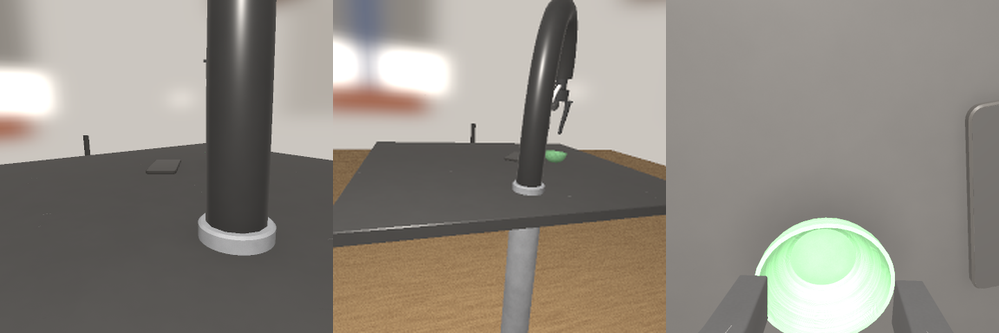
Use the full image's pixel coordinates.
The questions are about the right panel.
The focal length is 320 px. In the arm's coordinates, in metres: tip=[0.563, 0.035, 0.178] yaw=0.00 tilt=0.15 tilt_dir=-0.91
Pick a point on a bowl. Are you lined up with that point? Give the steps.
Bowl: at (826, 278)
Spot straight below the gripper: (818, 172)
Gap right in the image ≈ 0.008 m
Gap up in the image ≈ -0.088 m
Image right, in the arm's axes = (cos(yaw), sin(yaw)) = (cos(0.00), sin(0.00)) = (1.000, 0.000)
Image up, in the arm's axes = (-sin(yaw), cos(yaw)) = (0.000, 1.000)
Move = gap right · image right + gap up · image up = 0.008 · (1.000, 0.000) + (-0.088) · (0.000, 1.000) = (0.008, -0.088) m
Goal = tip + move = (0.563, 0.035) + (0.008, -0.088) = (0.571, -0.053) m
Length of the move = √(0.008² + (-0.088)²) = 0.088 m
Lined up (within 0.02 m)? 0.088 ≥ 0.02, so no
